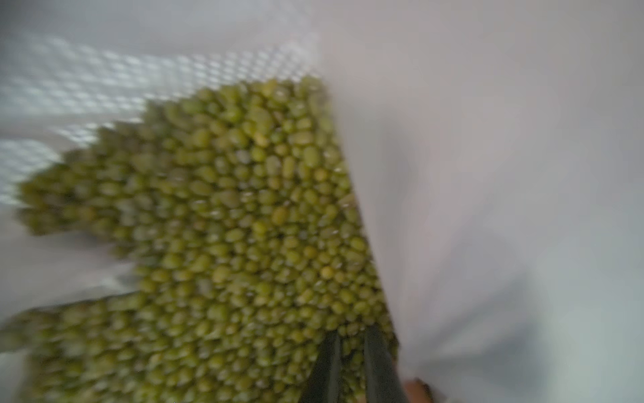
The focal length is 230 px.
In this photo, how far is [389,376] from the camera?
0.215 ft

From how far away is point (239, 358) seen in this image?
103 mm

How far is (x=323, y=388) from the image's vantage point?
7.2 centimetres

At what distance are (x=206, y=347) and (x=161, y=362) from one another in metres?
0.02

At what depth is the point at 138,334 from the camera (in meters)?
0.10

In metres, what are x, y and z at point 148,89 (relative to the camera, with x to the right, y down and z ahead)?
(-0.069, -0.041, 0.083)

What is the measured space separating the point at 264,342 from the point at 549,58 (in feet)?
0.62

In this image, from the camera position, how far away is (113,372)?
0.10m

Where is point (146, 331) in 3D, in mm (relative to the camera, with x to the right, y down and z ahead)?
(-82, 50, 98)

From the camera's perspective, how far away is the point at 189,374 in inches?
3.97

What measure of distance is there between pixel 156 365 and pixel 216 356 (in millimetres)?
25

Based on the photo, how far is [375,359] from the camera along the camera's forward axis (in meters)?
0.07

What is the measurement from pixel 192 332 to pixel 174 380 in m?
0.02

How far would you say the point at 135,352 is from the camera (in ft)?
0.32

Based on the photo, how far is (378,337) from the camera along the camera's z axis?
0.09m

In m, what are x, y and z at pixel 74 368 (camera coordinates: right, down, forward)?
(-0.106, 0.061, 0.092)

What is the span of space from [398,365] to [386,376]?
54 mm
